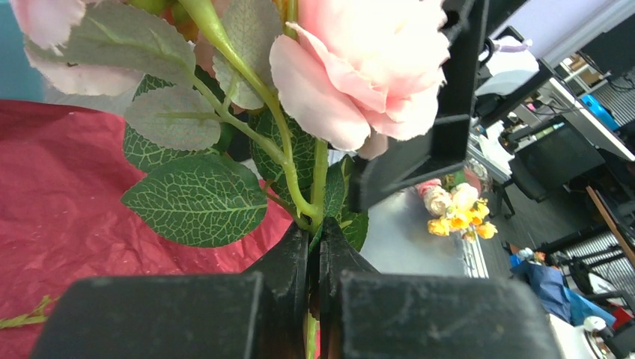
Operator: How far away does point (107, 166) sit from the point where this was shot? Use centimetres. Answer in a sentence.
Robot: Its depth is about 38.6 centimeters.
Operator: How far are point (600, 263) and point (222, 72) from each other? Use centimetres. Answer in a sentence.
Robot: They're about 322.8 centimeters apart.
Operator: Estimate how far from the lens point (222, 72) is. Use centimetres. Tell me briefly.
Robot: 9.1 centimeters from the camera.
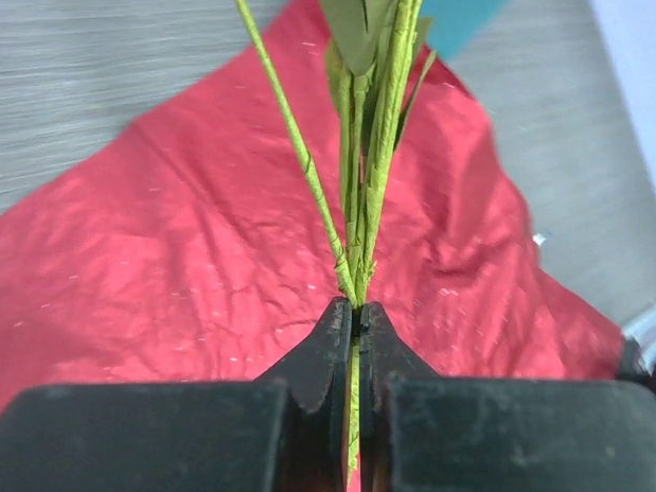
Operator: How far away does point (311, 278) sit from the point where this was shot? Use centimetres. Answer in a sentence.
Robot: Its depth is about 41.7 centimeters.
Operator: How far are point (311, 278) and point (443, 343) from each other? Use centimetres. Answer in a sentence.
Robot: They're about 14.9 centimeters apart.
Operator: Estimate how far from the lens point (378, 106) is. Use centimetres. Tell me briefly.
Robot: 11.0 centimeters from the camera.
